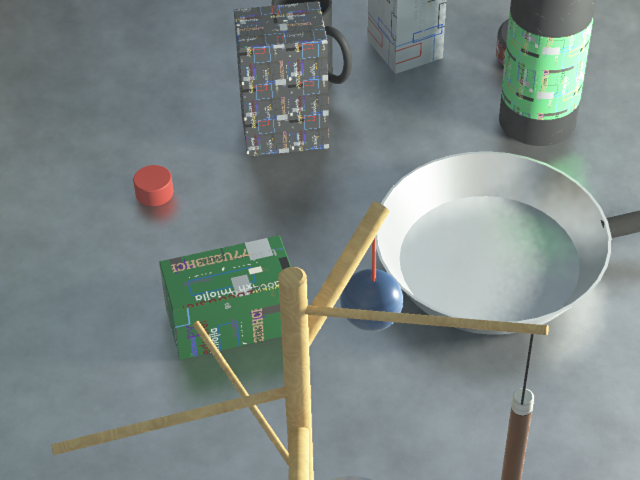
> I want the depth gap: how far behind the box @ (x=225, y=295) is the point at (x=623, y=51)? Report lengths in meters. Number only.
0.35
> depth from camera for the cylinder @ (x=153, y=185)
Report lengths in meters. Number only.
1.53
> What's farther from the viewpoint: the point at (x=382, y=218) or the pan @ (x=496, y=238)?
pan @ (x=496, y=238)
> What distance separates the point at (x=431, y=331) from the camera? Report lengths in meters. Number only.
1.41
> So how far away from us is the point at (x=605, y=268) in this picture? Report lengths in meters. Number only.
1.41
> In this photo, does the point at (x=523, y=315) lie less than 0.6 metres from the point the shot was taken from? True or false?
false
> Let me know the depth of the point at (x=75, y=420). Report lengths in meters. Number only.
1.35
